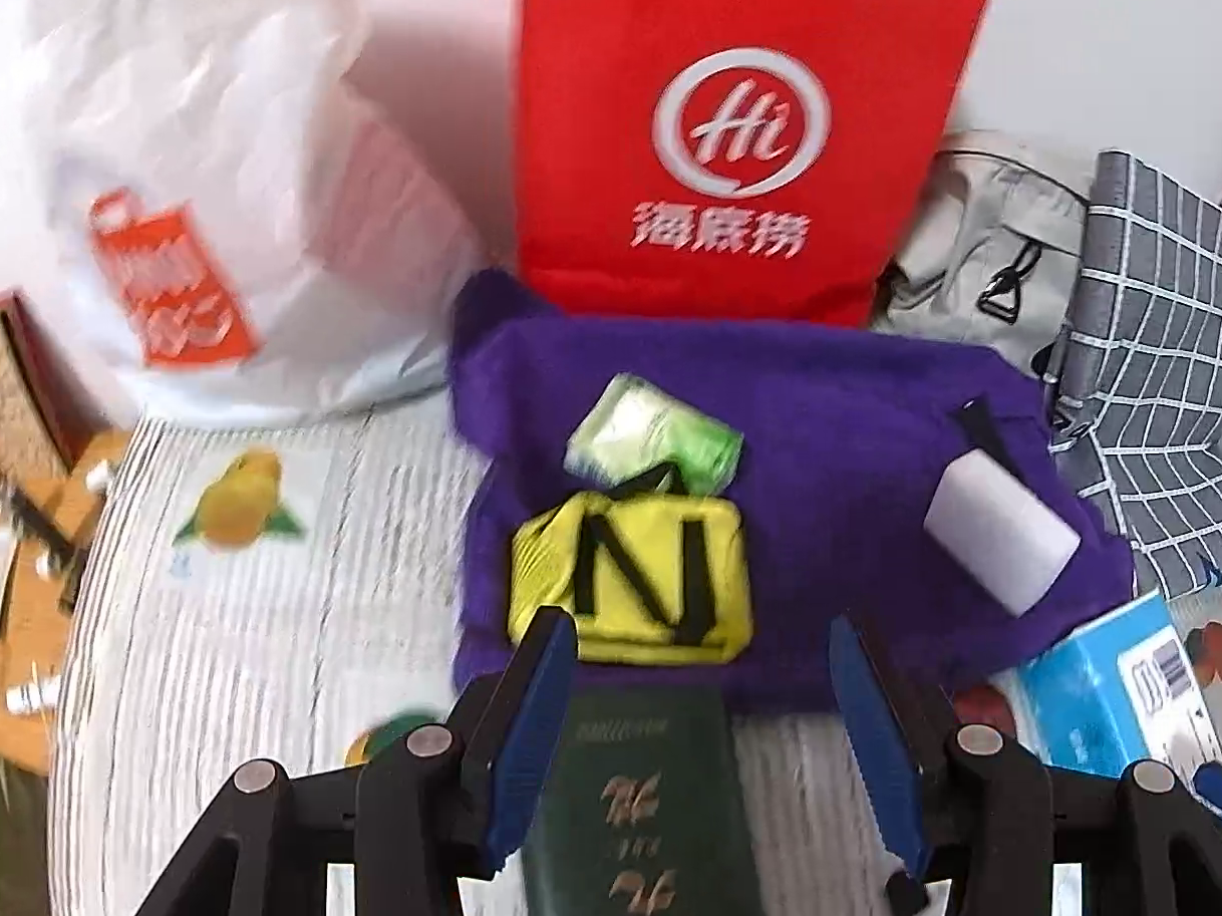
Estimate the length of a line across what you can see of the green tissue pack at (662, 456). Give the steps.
Actual size ≈ 7.9 cm
Opposite edges: (587, 416), (724, 490)
Apparent size = sqrt((724 - 587)^2 + (490 - 416)^2) = 156 px
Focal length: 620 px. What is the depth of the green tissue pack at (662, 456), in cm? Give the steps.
Depth = focal length * actual size / apparent size = 620 * 7.9 / 156 = 31.4 cm
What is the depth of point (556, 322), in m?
0.337
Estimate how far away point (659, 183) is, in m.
0.299
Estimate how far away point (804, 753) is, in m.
0.258
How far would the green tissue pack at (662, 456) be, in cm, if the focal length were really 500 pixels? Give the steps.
Depth = focal length * actual size / apparent size = 500 * 7.9 / 156 = 25.3 cm
